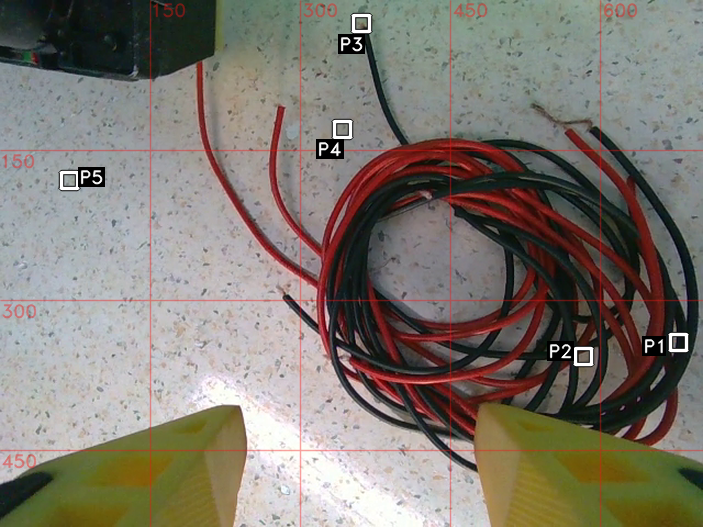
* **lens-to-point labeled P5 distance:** 10.0 in
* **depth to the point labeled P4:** 8.3 in
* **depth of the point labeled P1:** 5.9 in
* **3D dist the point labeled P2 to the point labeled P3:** 7.4 in
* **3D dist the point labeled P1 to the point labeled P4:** 6.5 in
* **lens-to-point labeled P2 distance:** 6.8 in
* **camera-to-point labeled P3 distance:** 8.5 in
